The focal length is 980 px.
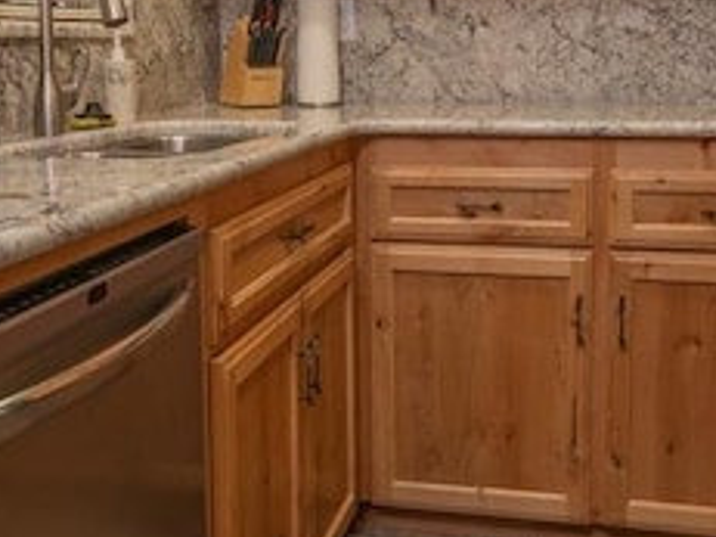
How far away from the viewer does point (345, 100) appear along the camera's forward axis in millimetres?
2655

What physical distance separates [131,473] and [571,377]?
121 cm

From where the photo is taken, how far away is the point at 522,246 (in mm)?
2111

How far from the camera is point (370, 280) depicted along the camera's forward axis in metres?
2.21

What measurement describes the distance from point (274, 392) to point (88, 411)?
2.05 feet

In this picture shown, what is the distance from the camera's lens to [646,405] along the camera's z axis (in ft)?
6.94

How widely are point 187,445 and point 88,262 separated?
1.08 ft

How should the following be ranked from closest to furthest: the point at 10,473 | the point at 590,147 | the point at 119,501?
the point at 10,473 → the point at 119,501 → the point at 590,147

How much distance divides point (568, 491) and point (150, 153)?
45.5 inches

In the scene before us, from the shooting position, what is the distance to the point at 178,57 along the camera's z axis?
8.25ft

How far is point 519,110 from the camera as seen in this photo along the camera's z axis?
91.1 inches

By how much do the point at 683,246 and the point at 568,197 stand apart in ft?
0.85

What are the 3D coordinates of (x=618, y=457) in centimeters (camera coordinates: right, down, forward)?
(57, 40, 215)

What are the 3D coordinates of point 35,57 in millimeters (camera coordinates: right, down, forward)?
(-634, -422, 1945)

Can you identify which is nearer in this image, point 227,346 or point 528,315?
point 227,346

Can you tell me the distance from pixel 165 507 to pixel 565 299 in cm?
111

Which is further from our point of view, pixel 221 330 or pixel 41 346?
pixel 221 330

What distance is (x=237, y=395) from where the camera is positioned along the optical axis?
1.50m

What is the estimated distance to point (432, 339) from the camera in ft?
7.25

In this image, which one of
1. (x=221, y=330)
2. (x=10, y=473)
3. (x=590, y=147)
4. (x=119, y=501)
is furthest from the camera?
(x=590, y=147)

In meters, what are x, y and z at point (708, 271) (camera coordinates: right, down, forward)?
(0.73, 0.00, 2.01)

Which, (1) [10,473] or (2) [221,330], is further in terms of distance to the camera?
(2) [221,330]

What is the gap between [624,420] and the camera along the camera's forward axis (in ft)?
7.00
